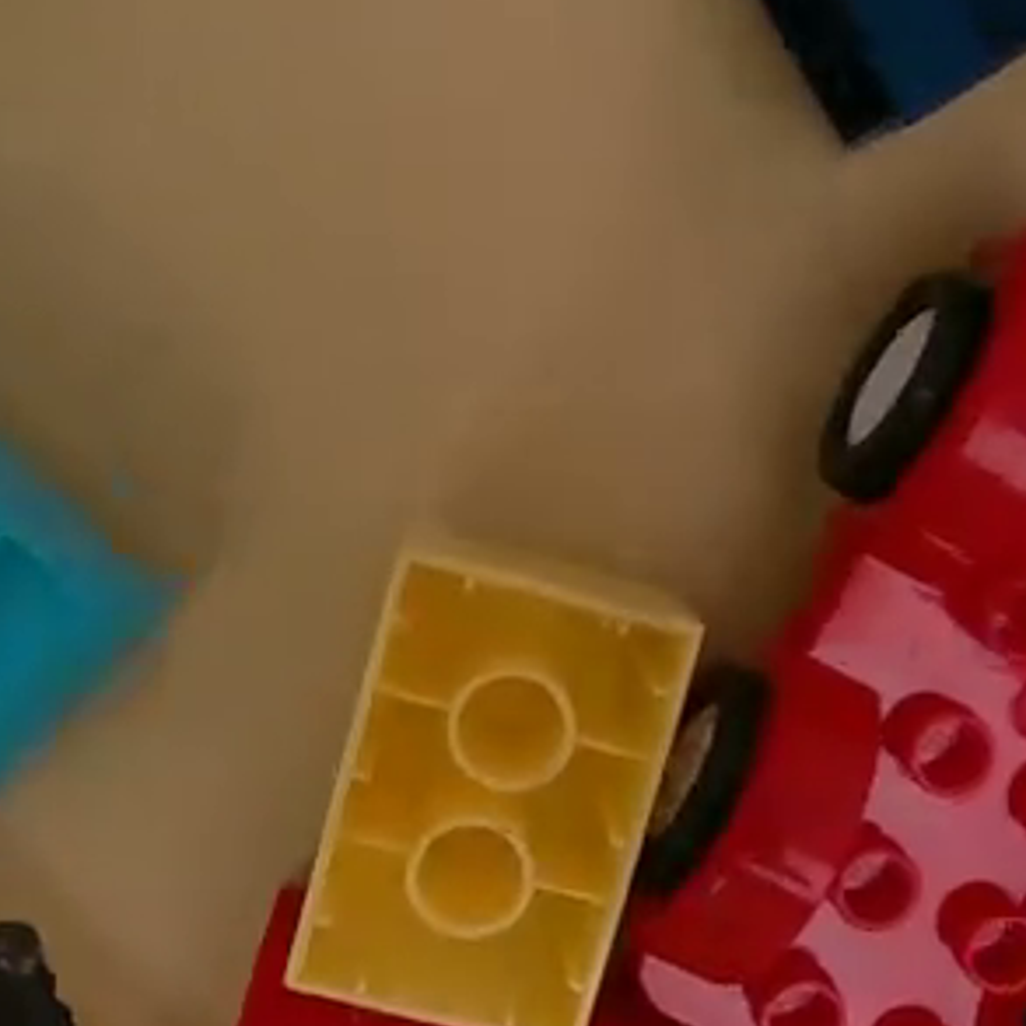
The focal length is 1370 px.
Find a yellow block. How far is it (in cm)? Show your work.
Pixel: (523, 681)
Edges: (434, 1019), (557, 570)
Size in the image = sqrt((557 - 434)^2 + (1019 - 570)^2) = 466 px
Actual size ≈ 4.9 cm
Distance from the camera = focal length * actual size / size in the image = 1370 * 4.9 / 466 = 14.4 cm
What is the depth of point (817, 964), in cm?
14.6
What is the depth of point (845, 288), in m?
0.161
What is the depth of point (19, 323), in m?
0.158
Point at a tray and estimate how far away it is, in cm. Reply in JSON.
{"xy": [344, 166], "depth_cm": 15.8}
